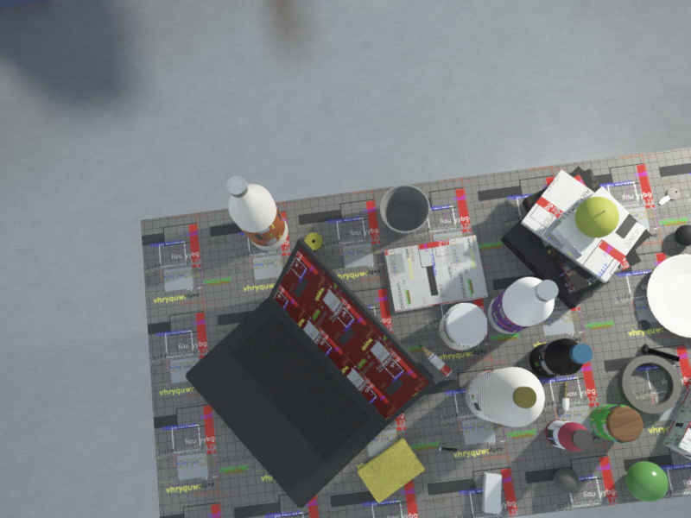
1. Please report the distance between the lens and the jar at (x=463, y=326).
about 1.14 m
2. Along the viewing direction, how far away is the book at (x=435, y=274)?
about 1.27 m
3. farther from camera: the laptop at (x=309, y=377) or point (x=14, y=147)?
point (x=14, y=147)
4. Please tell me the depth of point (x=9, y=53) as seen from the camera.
about 2.22 m
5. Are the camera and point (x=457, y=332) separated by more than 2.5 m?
nope
